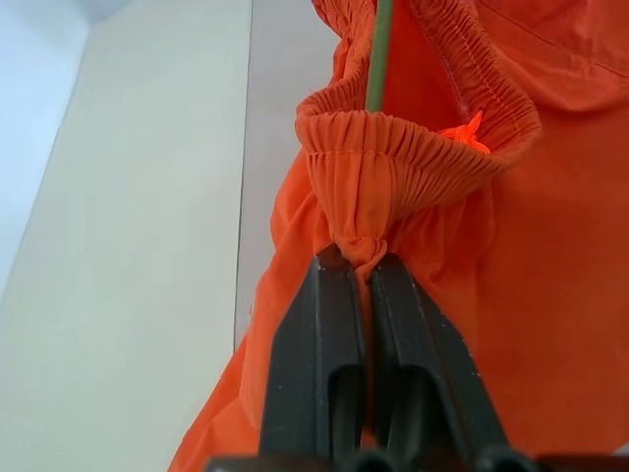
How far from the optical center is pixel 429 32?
0.12 meters

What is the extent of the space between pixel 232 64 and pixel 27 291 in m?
0.39

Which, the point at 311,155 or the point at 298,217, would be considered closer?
the point at 311,155

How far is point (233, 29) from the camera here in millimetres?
479

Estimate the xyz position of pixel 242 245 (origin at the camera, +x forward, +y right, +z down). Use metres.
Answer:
(0.326, -0.061, 0.007)

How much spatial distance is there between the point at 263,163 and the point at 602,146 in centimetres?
25.2

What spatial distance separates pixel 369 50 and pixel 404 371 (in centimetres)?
7.9

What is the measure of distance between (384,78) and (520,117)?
0.166 feet

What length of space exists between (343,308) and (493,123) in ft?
0.28

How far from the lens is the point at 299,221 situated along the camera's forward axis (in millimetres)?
114

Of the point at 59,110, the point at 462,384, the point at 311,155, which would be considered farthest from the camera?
the point at 59,110

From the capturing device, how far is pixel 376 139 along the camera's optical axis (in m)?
0.08

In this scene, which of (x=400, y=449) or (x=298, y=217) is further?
(x=298, y=217)

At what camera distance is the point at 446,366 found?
63 mm

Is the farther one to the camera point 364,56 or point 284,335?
point 364,56

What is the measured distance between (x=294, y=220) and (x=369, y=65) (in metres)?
0.05

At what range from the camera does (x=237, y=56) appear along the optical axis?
44.9 centimetres

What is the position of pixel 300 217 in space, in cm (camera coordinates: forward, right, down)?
(11.5, -0.4, -0.6)

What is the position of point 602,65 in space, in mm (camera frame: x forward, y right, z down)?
(186, 140, -84)

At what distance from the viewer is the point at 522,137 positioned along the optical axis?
11.3 cm

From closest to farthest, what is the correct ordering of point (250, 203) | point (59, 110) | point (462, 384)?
point (462, 384) < point (250, 203) < point (59, 110)

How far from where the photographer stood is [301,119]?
82mm

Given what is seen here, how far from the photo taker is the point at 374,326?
73mm
